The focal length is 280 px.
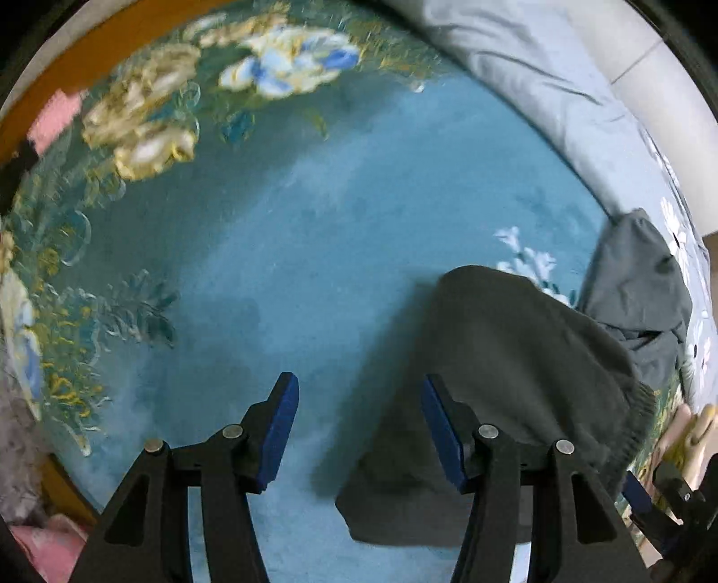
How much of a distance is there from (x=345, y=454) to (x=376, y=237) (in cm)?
18.0

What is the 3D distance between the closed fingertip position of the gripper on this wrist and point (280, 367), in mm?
91

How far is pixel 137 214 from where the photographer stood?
0.643 ft

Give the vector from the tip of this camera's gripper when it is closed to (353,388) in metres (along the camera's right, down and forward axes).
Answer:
(-0.003, 0.027, 0.074)

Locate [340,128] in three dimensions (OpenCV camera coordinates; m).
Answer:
(-0.018, -0.186, 0.241)

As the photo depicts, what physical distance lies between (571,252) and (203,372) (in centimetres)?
41.9

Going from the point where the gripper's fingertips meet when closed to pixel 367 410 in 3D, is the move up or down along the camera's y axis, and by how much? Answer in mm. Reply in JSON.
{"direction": "down", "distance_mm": 45}

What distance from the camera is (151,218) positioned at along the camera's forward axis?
19.8 cm

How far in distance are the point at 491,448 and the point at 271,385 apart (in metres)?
0.17

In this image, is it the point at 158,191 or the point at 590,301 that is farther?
the point at 590,301

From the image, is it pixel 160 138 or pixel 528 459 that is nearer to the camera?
pixel 528 459

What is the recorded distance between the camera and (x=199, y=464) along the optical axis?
62 millimetres

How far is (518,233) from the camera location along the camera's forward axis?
255 millimetres

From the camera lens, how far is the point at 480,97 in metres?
0.29

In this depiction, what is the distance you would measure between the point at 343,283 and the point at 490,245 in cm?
15.2

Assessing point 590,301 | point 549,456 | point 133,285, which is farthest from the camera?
point 590,301

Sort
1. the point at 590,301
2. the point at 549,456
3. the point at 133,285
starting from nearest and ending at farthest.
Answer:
1. the point at 549,456
2. the point at 133,285
3. the point at 590,301

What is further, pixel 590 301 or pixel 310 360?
pixel 590 301

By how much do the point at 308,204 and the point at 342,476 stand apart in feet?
0.75

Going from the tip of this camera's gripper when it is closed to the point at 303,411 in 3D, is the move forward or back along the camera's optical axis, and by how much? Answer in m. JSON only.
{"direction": "forward", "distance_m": 0.066}

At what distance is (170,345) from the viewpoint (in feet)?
0.61

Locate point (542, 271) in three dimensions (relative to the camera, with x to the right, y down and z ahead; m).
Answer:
(0.204, -0.040, 0.253)

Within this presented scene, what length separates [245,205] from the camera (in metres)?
0.21

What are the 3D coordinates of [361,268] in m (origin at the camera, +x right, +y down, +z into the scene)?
(0.003, -0.031, 0.220)

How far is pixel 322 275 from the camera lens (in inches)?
8.46

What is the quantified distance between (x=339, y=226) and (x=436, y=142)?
15.7 cm

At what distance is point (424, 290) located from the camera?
0.741 feet
